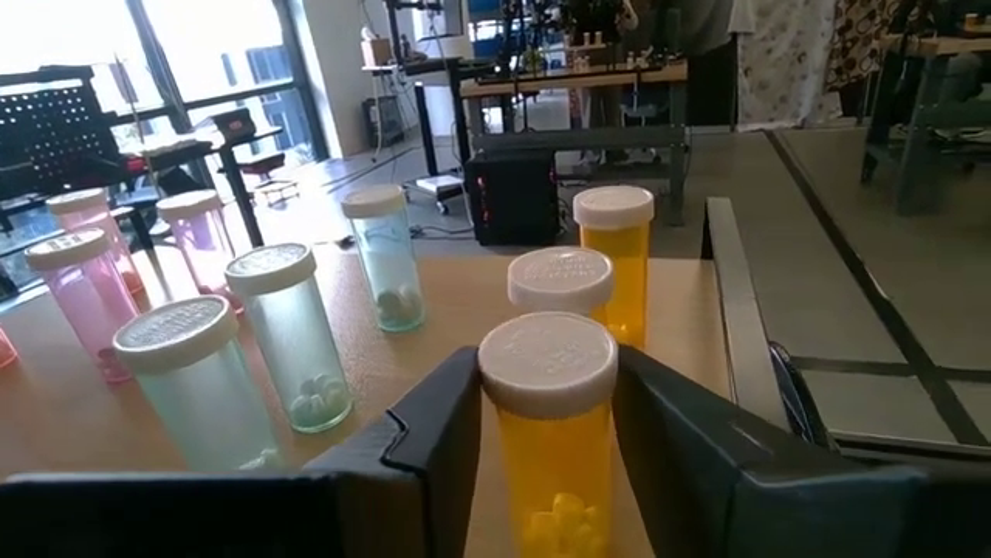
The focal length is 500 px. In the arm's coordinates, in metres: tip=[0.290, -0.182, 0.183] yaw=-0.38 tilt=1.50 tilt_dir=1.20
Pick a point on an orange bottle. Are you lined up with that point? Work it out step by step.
Orange bottle: pixel (545, 428)
Spot straight below the gripper: (554, 364)
Error right in the image ≈ -0.003 m
Error up in the image ≈ -0.022 m
Image right, in the arm's axes = (cos(yaw), sin(yaw)) = (cos(-0.38), sin(-0.38)) = (0.929, -0.371)
Image up, in the arm's axes = (-sin(yaw), cos(yaw)) = (0.371, 0.929)
Move = error right × image right + error up × image up = -0.003 × (0.929, -0.371) + (-0.022) × (0.371, 0.929) = (-0.011, -0.019) m
New position = tip + move = (0.290, -0.182) + (-0.011, -0.019) = (0.279, -0.201) m
Length of the move = √((-0.011)² + (-0.019)²) = 0.022 m
Lined up (within 0.02 m)? 0.022 ≥ 0.02, so no
